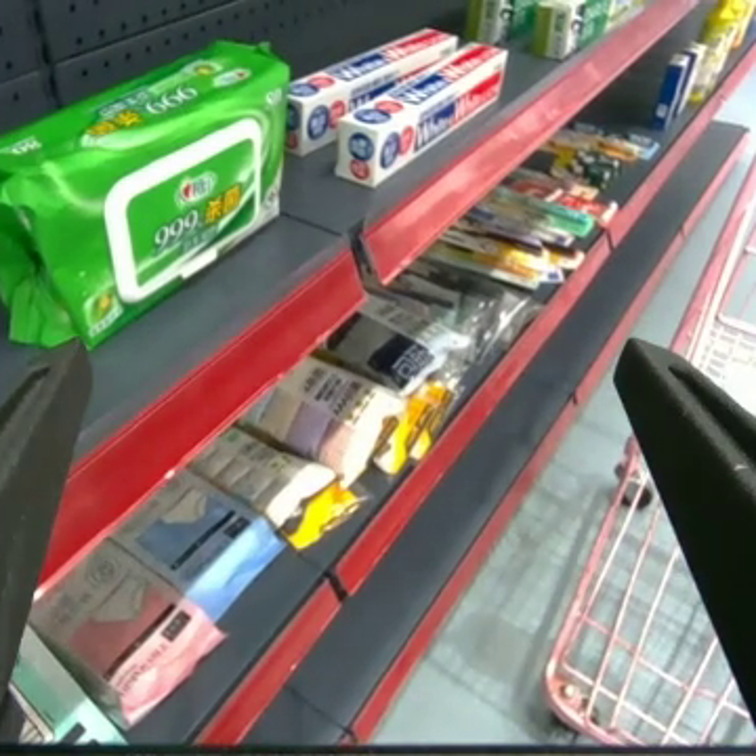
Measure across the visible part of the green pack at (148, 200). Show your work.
True size ≈ 11.0 cm
Edges: (103, 92), (182, 282)
Size in pixels = √((182 − 103)² + (282 − 92)²) = 206 px
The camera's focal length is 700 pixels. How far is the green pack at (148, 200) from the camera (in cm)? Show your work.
Distance from the camera = focal length × true size / size in pixels = 700 × 11.0 / 206 = 37.4 cm
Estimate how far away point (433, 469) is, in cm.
87.5
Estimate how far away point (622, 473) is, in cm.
143.4
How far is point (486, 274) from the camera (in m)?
1.094
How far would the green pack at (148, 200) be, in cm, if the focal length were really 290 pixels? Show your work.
Distance from the camera = focal length × true size / size in pixels = 290 × 11.0 / 206 = 15.5 cm
